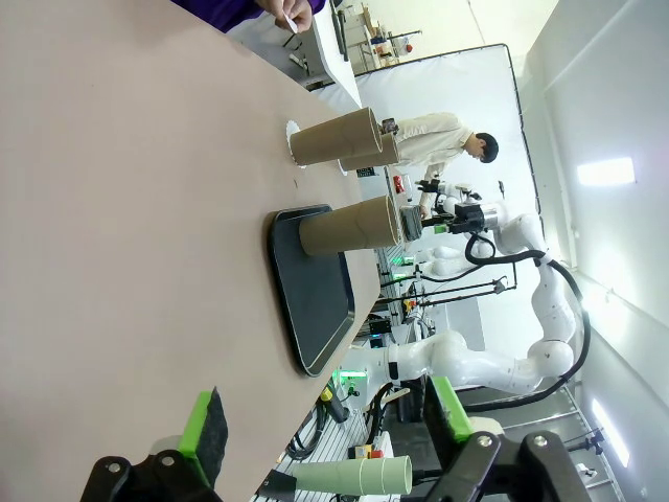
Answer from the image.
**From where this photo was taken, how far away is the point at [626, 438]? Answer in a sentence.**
I'd estimate 2272 millimeters.

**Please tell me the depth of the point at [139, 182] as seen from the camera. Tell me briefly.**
Approximately 303 millimeters.

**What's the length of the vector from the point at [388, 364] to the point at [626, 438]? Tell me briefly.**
Roughly 2982 millimeters.

